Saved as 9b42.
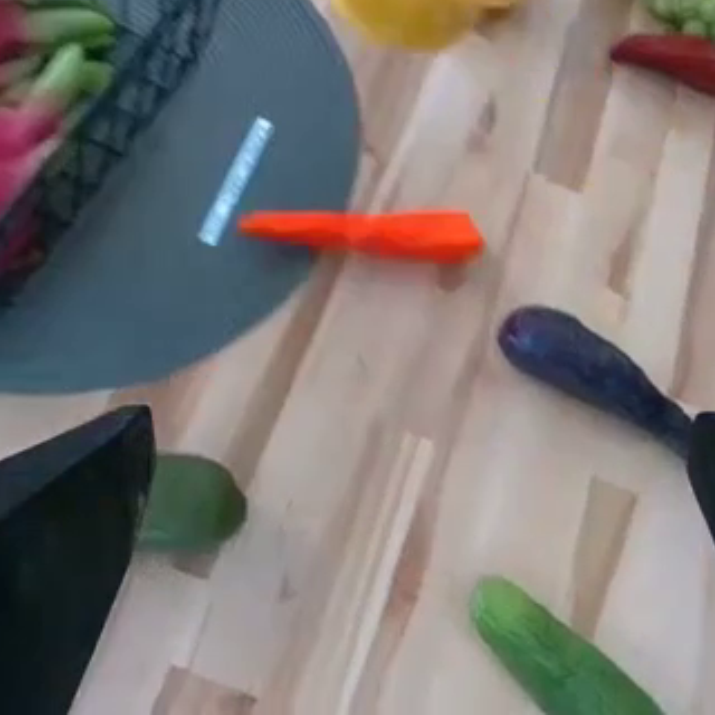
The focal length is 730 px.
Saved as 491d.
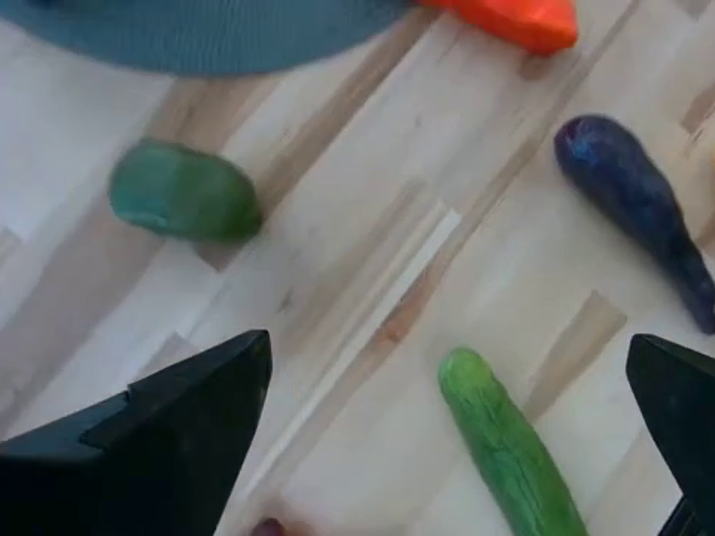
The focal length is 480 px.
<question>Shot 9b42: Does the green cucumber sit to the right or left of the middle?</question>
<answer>right</answer>
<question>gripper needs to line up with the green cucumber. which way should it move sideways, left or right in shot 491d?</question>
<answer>right</answer>
